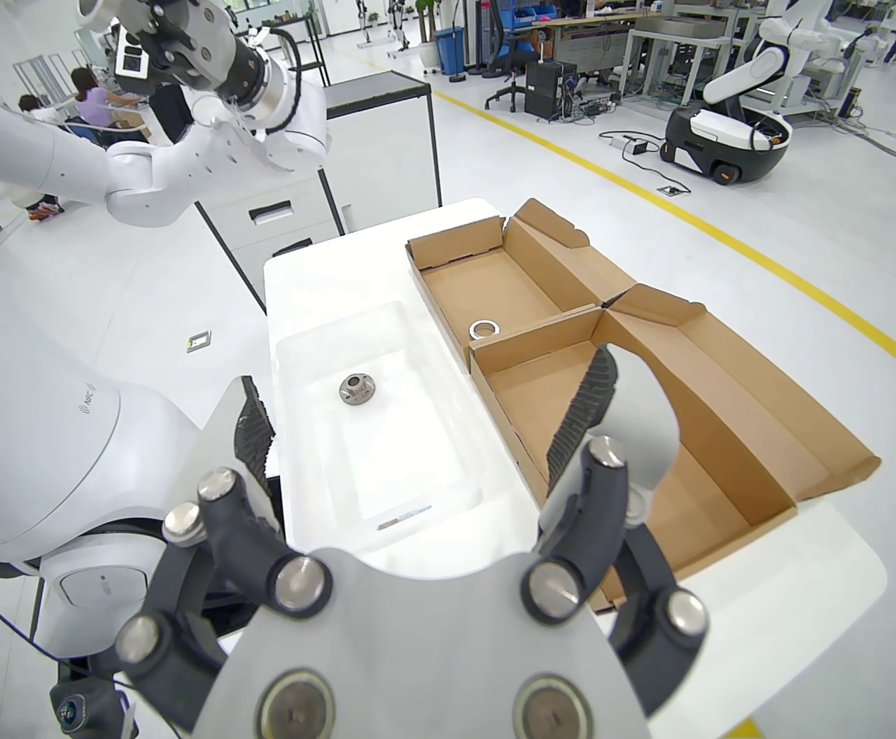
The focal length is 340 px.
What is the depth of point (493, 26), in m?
3.583
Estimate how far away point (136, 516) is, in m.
0.367
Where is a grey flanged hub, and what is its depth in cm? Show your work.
Location: (355, 388)
Edge pixels: (344, 402), (370, 376)
Span in pixels = sqrt((370 - 344)**2 + (402 - 376)**2) = 37 px
Actual span ~ 5.4 cm
Depth = focal length * actual span / span in pixels = 340 * 5.4 / 37 = 49.6 cm
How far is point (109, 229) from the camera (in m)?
2.888
